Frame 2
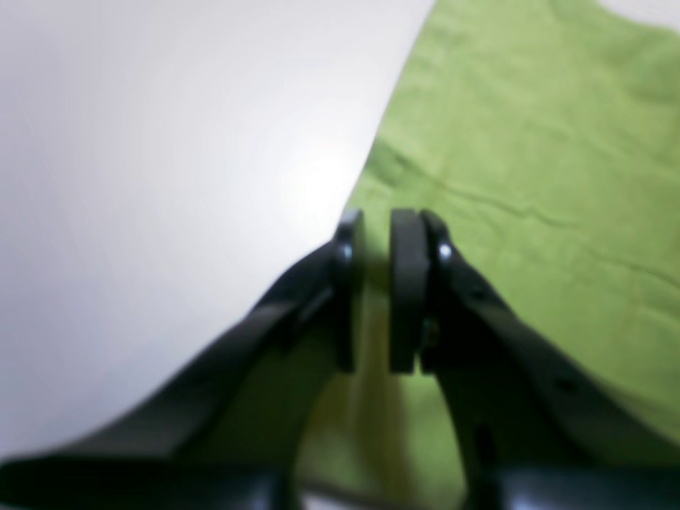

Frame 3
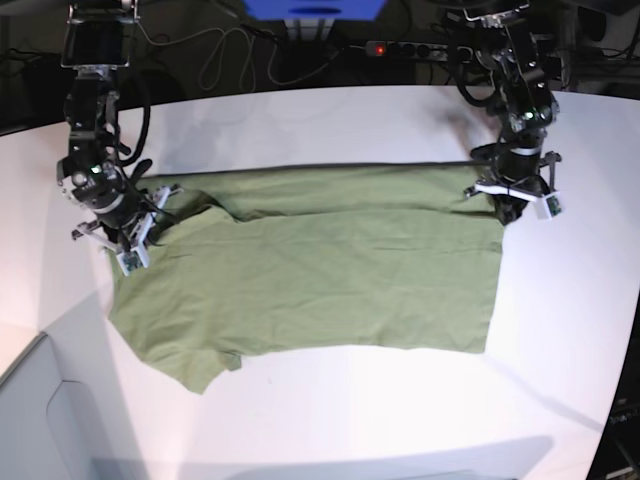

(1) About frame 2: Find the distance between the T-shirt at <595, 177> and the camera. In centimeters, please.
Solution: 18.6 cm from the camera.
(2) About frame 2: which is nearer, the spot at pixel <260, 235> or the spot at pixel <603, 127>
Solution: It looks like the spot at pixel <260, 235> is nearer.
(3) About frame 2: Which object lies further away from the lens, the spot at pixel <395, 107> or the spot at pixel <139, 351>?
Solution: Probably the spot at pixel <395, 107>.
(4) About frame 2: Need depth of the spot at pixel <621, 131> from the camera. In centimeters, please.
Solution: Somewhere near 19.6 cm.
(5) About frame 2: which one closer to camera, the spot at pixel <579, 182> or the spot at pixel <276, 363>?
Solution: The spot at pixel <276, 363>, I think.
